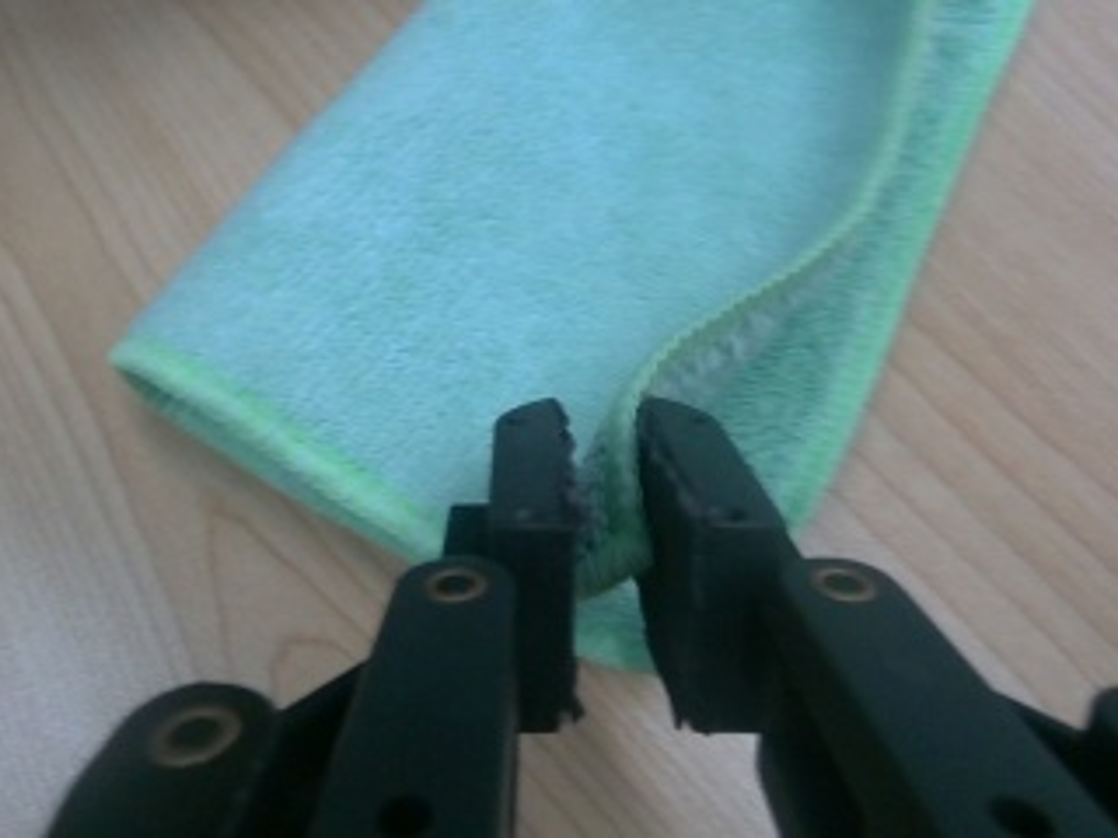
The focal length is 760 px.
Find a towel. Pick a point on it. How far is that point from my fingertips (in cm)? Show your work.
Where the fingertips would meet: at (593, 462), depth ≈ 11.2 cm
Towel: at (599, 211), depth ≈ 16.1 cm
Ahead = object depth - fingertip depth = 16.1 - 11.2 = 4.9 cm
Right of the fingertips ≈ 0.5 cm
Down from the fingertips ≈ -5.0 cm
Total distance = sqrt(ahead^2 + right^2 + down^2) = sqrt(4.9^2 + 0.5^2 + (-5.0)^2) = 7.0 cm
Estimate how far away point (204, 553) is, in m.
0.14
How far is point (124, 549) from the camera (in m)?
0.14
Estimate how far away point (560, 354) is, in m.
0.14
